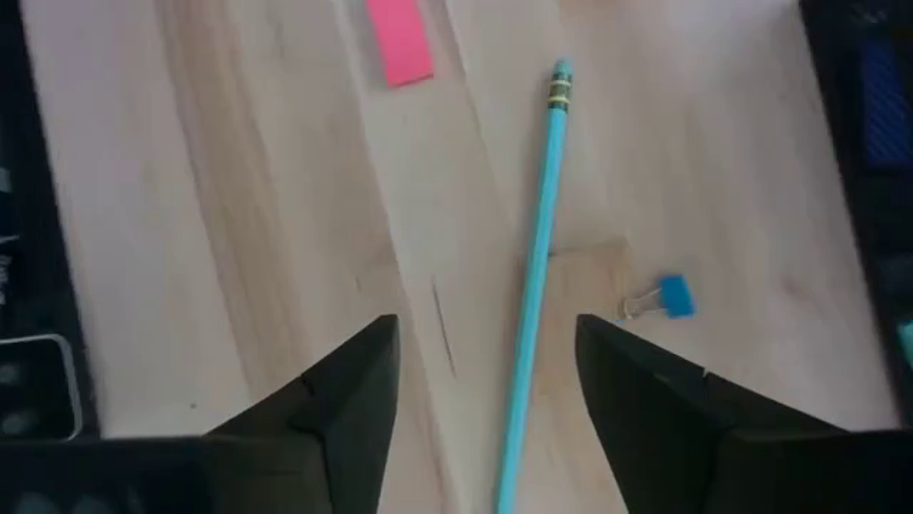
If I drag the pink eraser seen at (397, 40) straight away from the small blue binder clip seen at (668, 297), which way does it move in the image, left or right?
left
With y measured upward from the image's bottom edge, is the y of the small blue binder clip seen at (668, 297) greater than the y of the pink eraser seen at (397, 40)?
no
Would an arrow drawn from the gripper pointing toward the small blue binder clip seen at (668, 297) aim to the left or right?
right
